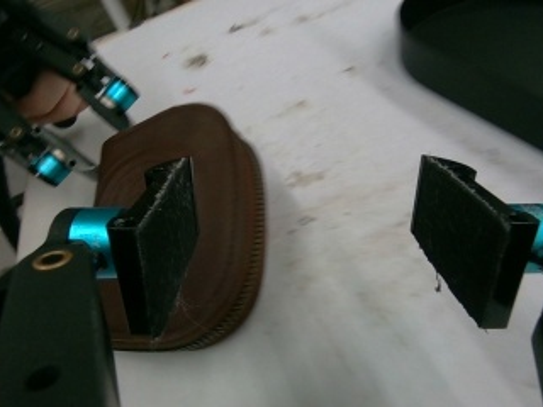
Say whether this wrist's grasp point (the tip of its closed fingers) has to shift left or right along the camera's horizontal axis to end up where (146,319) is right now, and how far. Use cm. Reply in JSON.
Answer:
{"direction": "left", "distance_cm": 3.6}

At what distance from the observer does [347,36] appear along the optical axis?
12.42 inches

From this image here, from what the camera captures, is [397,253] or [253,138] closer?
[397,253]

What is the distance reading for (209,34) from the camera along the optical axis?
15.50 inches

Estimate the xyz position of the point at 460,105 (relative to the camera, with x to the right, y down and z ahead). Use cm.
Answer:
(11.2, -5.8, 21.5)

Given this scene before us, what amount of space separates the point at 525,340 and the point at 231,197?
0.414 feet

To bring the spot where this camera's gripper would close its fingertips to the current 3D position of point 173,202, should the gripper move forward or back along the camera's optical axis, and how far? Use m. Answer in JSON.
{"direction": "back", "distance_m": 0.020}

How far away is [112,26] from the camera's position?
2.21m

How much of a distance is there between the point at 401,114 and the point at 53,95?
0.731 ft

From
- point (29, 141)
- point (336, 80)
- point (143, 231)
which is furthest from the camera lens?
point (336, 80)

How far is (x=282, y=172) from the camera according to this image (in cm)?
22.0

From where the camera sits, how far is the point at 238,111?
27.8 centimetres

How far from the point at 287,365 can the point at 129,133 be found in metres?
0.14

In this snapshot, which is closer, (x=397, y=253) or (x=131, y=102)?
(x=397, y=253)

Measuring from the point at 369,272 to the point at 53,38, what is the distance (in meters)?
0.21

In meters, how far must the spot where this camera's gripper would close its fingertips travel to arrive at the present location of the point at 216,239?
0.06

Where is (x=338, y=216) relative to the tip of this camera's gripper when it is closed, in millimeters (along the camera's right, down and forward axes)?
(24, -2, 75)

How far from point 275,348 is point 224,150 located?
0.09m

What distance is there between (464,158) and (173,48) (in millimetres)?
321

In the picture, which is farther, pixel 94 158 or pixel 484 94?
pixel 94 158

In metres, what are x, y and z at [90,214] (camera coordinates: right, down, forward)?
(-0.043, 0.003, 0.087)

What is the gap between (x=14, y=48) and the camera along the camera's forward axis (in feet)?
0.69

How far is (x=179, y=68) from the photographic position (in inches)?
14.00

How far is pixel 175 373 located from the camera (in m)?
0.15

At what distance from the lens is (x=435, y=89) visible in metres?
0.23

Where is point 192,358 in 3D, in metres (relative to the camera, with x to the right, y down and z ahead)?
(-0.034, 0.066, 0.156)

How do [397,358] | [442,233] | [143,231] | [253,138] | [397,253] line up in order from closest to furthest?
[143,231] → [442,233] → [397,358] → [397,253] → [253,138]
